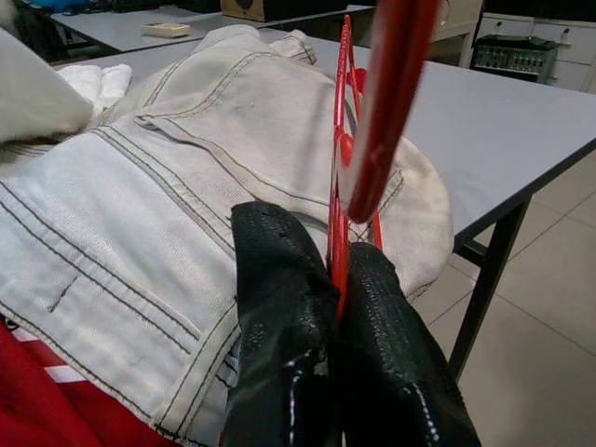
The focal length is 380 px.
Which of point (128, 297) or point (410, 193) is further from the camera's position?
point (410, 193)

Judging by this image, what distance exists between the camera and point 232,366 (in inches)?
5.05

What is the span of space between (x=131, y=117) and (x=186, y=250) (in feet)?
0.41

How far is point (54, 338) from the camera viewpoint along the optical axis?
146mm

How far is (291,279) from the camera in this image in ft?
0.22

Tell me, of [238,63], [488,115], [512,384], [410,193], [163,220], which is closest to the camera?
[163,220]

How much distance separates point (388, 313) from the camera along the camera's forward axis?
6.6 centimetres

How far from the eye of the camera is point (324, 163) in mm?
198

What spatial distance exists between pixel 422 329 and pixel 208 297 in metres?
0.10

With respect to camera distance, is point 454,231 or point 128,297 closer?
point 128,297

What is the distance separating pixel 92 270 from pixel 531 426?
0.98m

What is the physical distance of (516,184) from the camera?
292mm

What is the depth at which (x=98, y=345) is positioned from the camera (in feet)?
0.47

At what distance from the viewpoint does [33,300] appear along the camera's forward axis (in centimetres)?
15.1

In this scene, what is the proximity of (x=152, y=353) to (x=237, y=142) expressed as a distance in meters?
0.12

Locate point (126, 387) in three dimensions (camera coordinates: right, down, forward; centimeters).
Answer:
(-6.2, 6.1, 13.7)

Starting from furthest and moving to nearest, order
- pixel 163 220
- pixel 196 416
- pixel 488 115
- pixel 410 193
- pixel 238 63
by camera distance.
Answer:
1. pixel 488 115
2. pixel 238 63
3. pixel 410 193
4. pixel 163 220
5. pixel 196 416

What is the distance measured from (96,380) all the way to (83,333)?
1.8 centimetres

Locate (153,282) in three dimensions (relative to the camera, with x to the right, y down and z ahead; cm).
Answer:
(-5.7, 2.4, 14.9)

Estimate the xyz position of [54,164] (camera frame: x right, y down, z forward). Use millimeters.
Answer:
(-118, -27, 183)

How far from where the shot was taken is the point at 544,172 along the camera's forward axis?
0.31 meters

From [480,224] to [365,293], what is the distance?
8.64 inches

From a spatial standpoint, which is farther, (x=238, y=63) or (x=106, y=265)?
(x=238, y=63)
